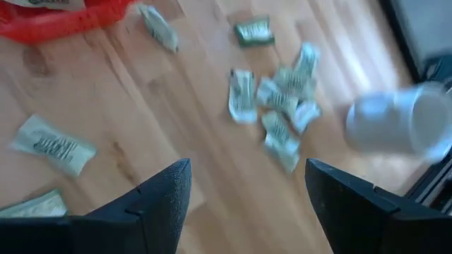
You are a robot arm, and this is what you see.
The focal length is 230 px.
Question: Please say whether the pale green sachet at column 39, row 140 lies to the right of the robot's hand.
A: No
B: Yes
Answer: A

Question: What planar nudge makes the fingers point straight at the red basket at column 33, row 25?
A: 6.4 in left, then 2.7 in up
B: 6.4 in left, then 2.7 in down
C: 6.4 in right, then 2.7 in down
D: 6.4 in right, then 2.7 in up
Answer: A

Question: Teleop check — nudging the hand 7.9 in forward, would it still be short of the red basket at column 33, row 25?
A: Yes
B: No
Answer: B

